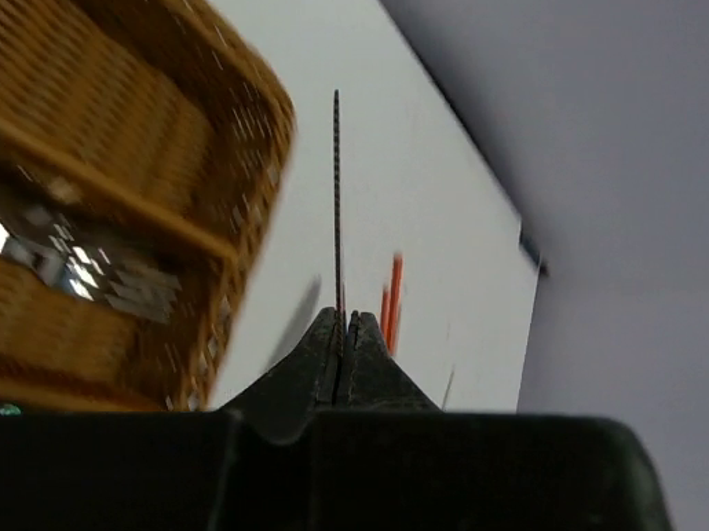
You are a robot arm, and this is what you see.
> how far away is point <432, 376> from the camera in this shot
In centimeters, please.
59.6
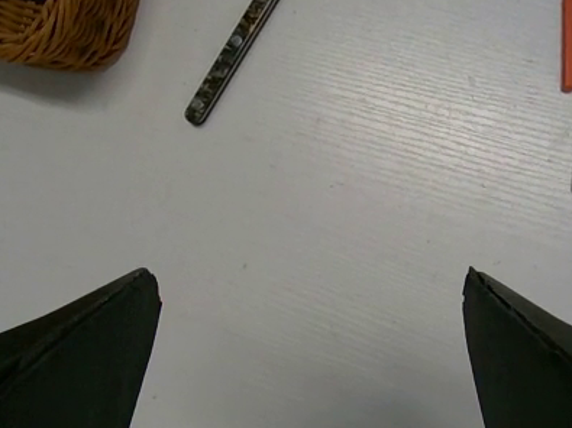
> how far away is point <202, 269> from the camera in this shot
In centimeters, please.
35.8
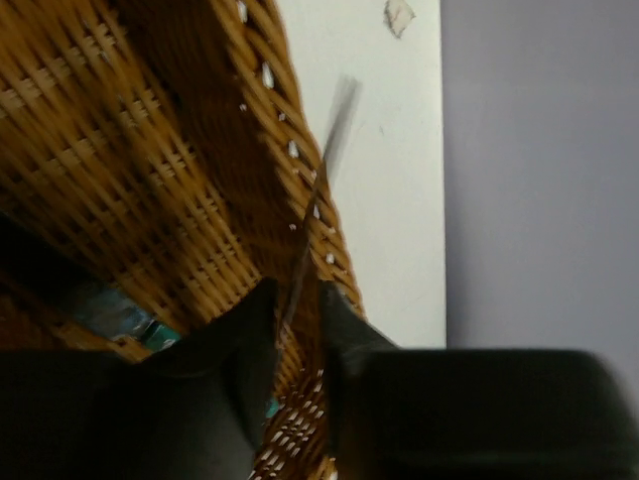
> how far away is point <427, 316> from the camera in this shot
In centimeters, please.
47.0
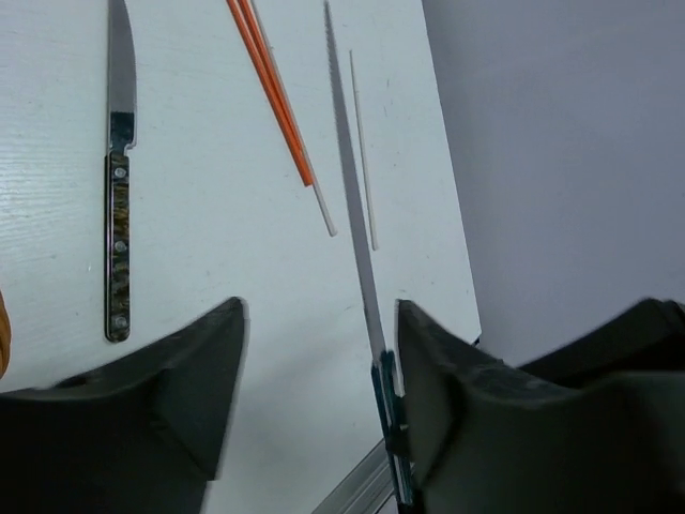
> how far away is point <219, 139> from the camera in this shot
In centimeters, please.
32.9
